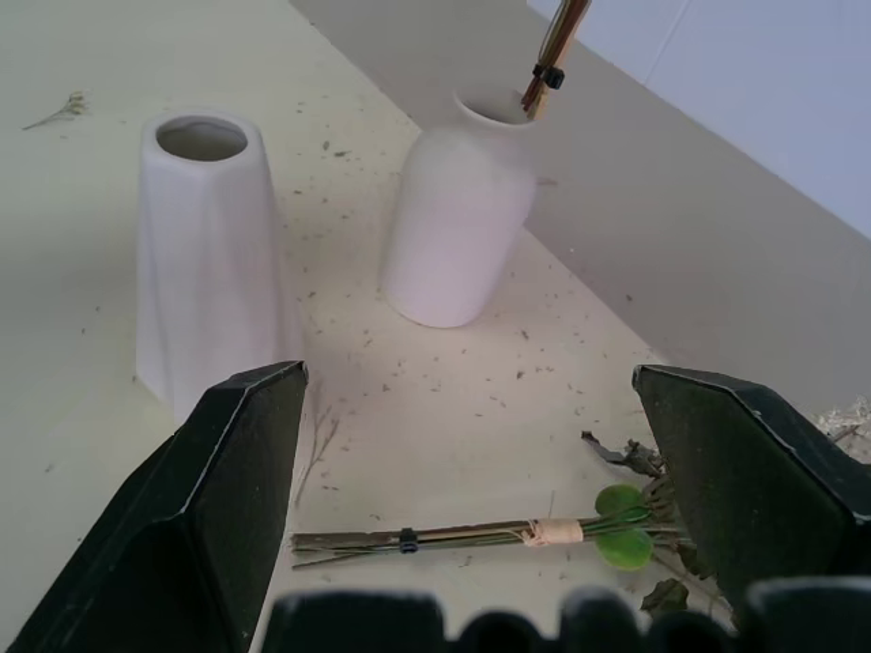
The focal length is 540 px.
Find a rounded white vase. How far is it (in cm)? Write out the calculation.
Pixel: (467, 191)
Edges: (399, 193), (525, 219)
Apparent size = sqrt((525 - 399)^2 + (219 - 193)^2) = 129 px
True size ≈ 7.1 cm
Depth = focal length * true size / apparent size = 540 * 7.1 / 129 = 29.7 cm
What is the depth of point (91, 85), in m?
0.433
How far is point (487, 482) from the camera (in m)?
0.285
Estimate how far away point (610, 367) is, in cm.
36.5
